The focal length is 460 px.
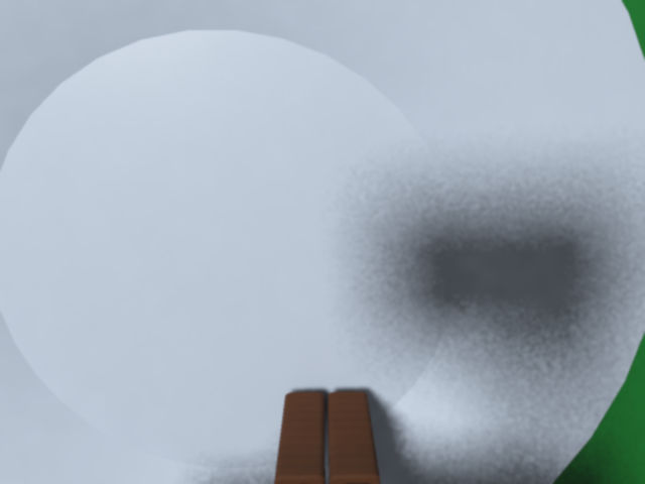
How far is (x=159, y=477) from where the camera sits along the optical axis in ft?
0.382

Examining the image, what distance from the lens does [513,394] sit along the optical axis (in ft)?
0.356

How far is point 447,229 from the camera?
10.3cm

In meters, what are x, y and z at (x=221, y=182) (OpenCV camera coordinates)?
(-0.022, -0.013, 0.097)

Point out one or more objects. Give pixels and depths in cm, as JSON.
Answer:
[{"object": "plate", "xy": [315, 233], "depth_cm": 10.1}]

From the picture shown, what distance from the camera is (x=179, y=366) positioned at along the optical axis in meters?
0.109

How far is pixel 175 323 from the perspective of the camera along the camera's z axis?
0.106 m

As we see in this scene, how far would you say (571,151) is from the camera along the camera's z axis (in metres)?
0.091

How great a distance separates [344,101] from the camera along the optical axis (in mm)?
93

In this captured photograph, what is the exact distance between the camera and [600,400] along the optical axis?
0.106m

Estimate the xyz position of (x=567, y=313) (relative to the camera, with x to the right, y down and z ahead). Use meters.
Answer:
(0.055, 0.016, 0.102)
